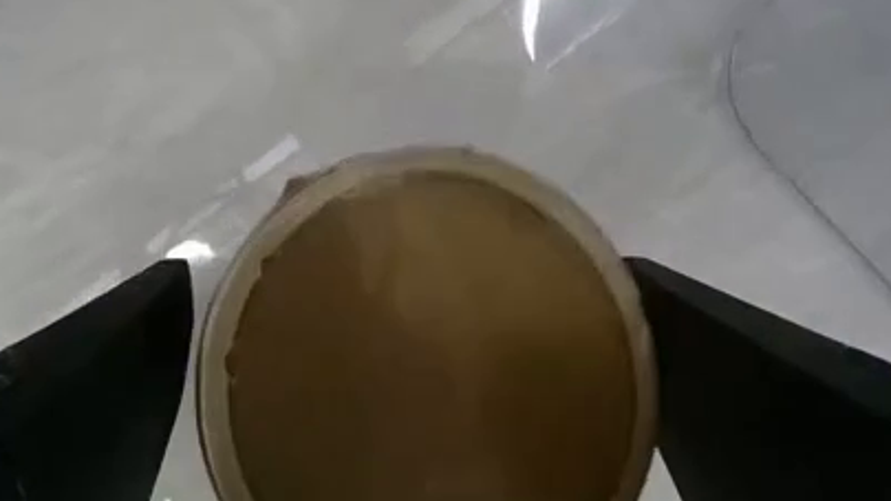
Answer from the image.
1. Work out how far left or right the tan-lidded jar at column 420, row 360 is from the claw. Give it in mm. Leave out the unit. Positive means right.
-3
